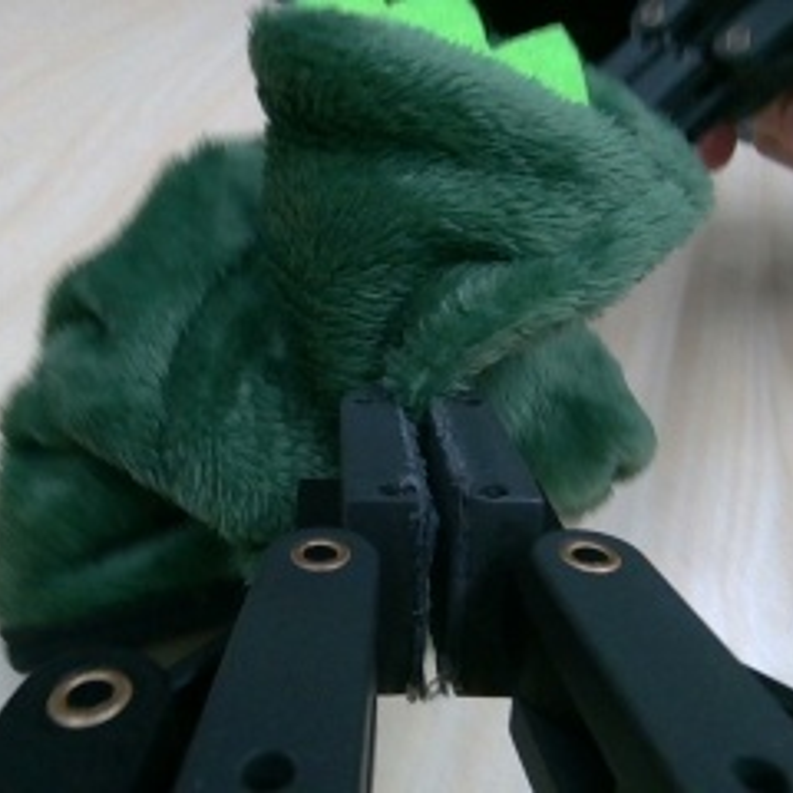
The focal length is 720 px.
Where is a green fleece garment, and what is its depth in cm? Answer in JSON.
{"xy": [391, 249], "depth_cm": 10.2}
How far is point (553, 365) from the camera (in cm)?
13.3
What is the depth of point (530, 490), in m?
0.080
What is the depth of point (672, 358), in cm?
24.1
